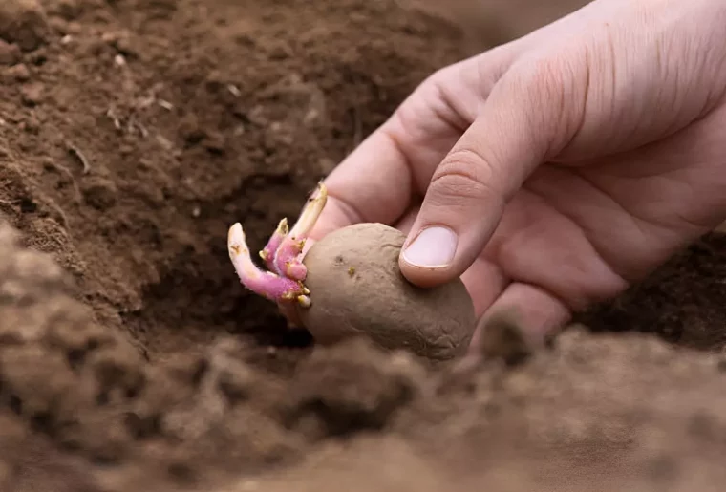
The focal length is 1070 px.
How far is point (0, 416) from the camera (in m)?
0.20
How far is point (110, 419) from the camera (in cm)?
20.2
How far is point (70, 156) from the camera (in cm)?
36.7
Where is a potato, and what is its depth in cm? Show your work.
Pixel: (380, 296)
Opposite edges: (304, 260), (470, 338)
Size in the image = √((470 - 304)² + (338 - 260)²) = 183 px
Actual size ≈ 5.3 cm
Distance = focal length · actual size / size in the image = 1070 · 5.3 / 183 = 31.0 cm
